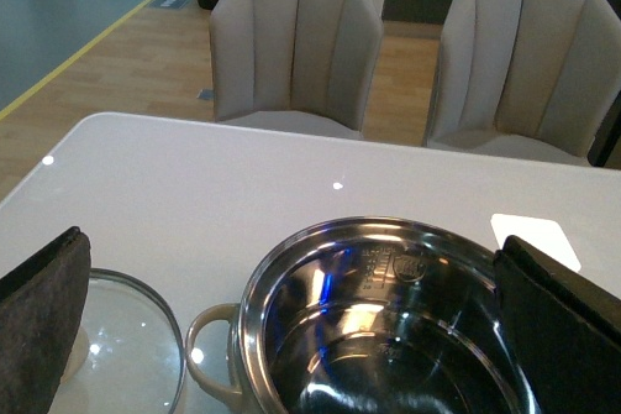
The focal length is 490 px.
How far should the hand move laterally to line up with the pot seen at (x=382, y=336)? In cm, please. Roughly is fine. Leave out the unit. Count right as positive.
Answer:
11
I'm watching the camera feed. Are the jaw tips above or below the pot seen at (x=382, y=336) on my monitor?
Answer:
above
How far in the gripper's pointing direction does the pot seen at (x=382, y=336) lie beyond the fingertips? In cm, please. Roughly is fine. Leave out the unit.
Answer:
21
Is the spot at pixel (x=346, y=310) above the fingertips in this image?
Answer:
no
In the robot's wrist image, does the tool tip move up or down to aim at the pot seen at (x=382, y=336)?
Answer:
down
